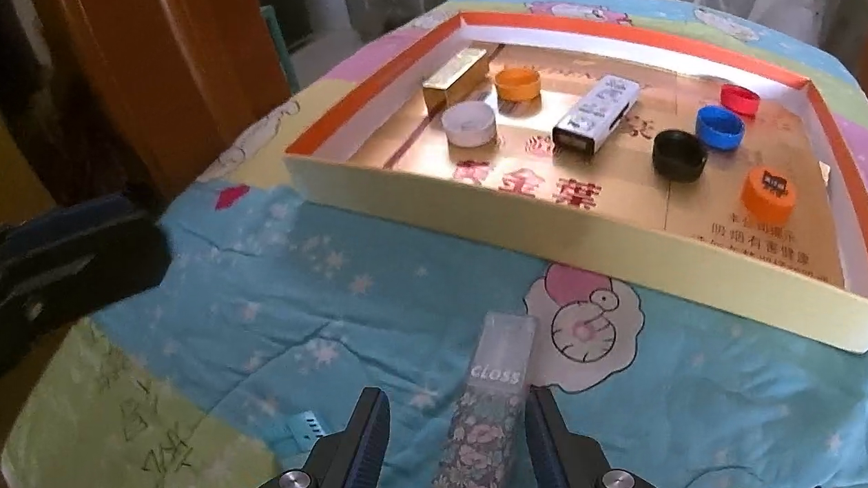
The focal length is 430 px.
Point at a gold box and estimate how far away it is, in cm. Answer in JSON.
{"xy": [455, 76], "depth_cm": 24.8}
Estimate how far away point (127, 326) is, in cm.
18.1
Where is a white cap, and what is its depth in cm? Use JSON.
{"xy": [469, 125], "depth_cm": 22.3}
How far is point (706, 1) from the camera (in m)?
0.857
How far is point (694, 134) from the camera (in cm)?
19.1
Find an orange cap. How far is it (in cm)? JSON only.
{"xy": [519, 83], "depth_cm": 24.4}
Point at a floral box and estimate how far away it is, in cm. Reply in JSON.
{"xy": [476, 452], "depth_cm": 11.5}
